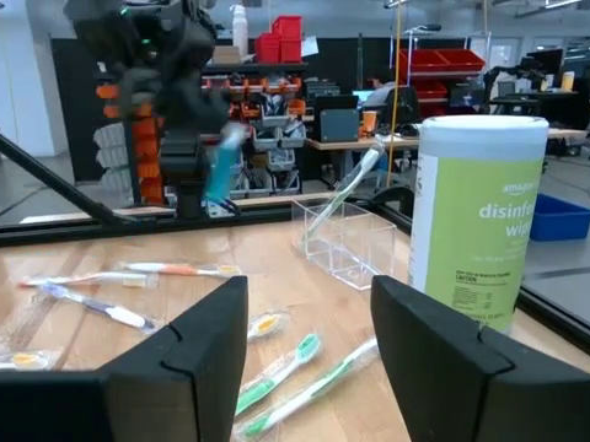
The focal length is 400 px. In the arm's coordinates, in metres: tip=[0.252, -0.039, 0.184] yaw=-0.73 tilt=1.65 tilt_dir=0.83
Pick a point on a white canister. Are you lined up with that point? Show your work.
White canister: pixel (481, 149)
Going straight down, the gripper lands: below the image
Offset right in the image ≈ 0.165 m
Offset up in the image ≈ 0.230 m
Image right, in the arm's axes = (cos(yaw), sin(yaw)) = (cos(-0.73), sin(-0.73)) = (0.745, -0.667)
Image up, in the arm's axes = (-sin(yaw), cos(yaw)) = (0.667, 0.745)
Move = offset right × image right + offset up × image up = 0.165 × (0.745, -0.667) + 0.230 × (0.667, 0.745) = (0.276, 0.061) m
Goal = tip + move = (0.252, -0.039) + (0.276, 0.061) = (0.528, 0.022) m
Distance to move = √(0.276² + 0.061²) = 0.283 m
Lined up (within 0.02 m)? 0.283 ≥ 0.02, so no
